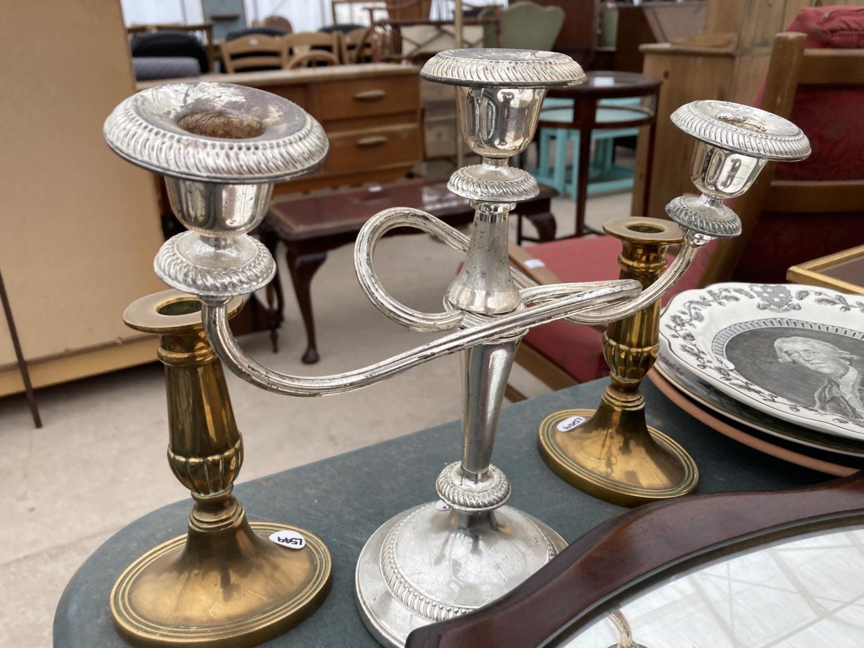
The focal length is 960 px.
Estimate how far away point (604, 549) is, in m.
0.48
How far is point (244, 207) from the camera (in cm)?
40.6
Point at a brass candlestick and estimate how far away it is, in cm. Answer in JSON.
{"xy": [620, 410], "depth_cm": 60.4}
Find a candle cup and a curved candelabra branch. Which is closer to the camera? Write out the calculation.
Candle cup: at (216, 174), depth ~ 38.8 cm
Curved candelabra branch: at (409, 356), depth ~ 44.9 cm
Depths: 38.8 < 44.9
Answer: candle cup
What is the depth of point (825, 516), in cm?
49.8
